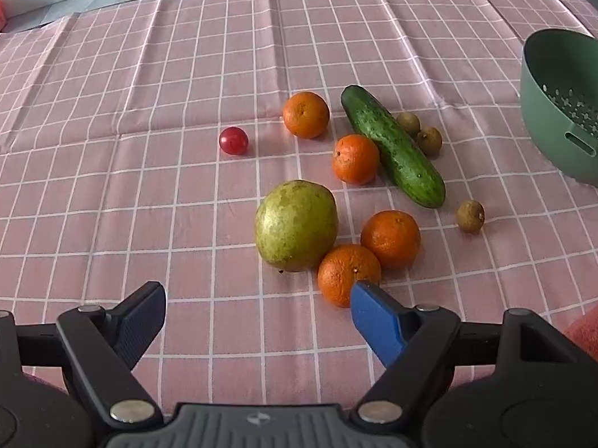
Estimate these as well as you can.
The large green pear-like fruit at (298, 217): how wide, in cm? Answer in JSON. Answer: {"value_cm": 6.0}
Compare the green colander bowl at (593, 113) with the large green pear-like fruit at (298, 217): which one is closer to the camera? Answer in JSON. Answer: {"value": "large green pear-like fruit"}
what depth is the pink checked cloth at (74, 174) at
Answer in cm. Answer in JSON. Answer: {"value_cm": 42.5}
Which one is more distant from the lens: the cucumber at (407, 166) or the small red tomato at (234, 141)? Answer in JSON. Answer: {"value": "small red tomato"}
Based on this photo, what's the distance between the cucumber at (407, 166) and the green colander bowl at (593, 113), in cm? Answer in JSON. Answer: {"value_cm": 29.7}
